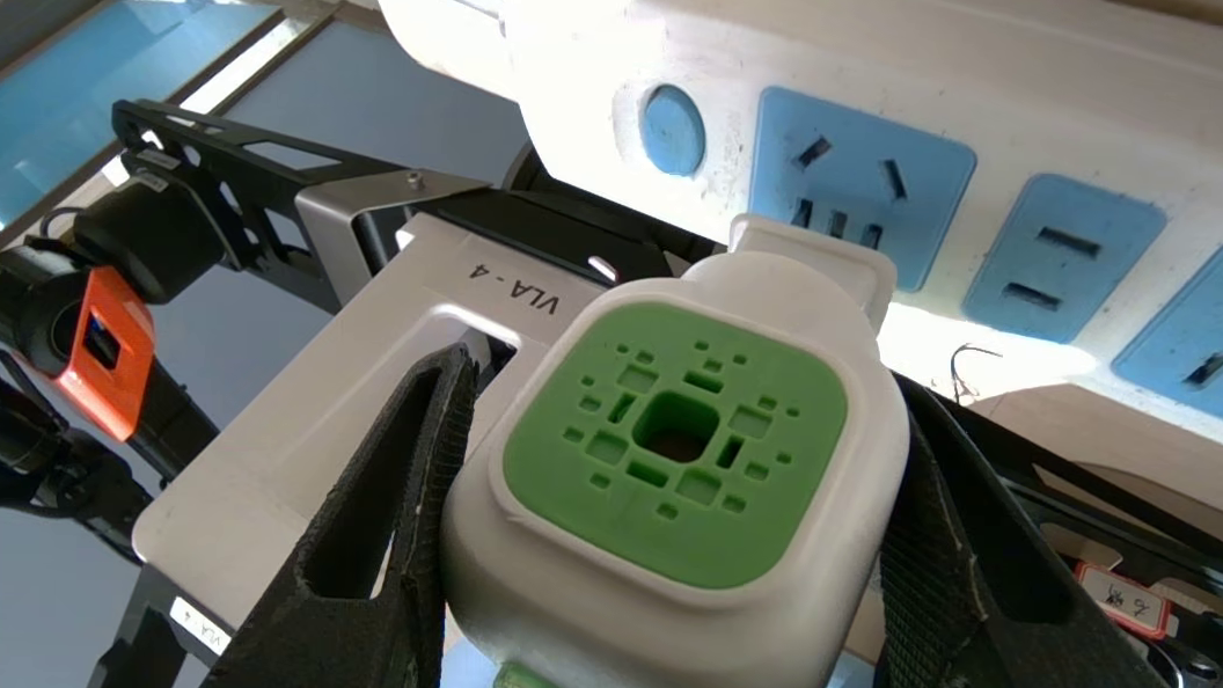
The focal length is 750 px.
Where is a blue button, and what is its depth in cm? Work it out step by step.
Pixel: (669, 117)
Endpoints: (672, 86), (672, 174)
Apparent size = 174 − 86 = 88 px
Physical size ≈ 1.8 cm
Depth = focal length × physical size / apparent size = 750 × 1.8 / 88 = 15.3 cm
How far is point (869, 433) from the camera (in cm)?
9.5
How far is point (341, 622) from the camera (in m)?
0.080
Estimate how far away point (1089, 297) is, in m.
0.123
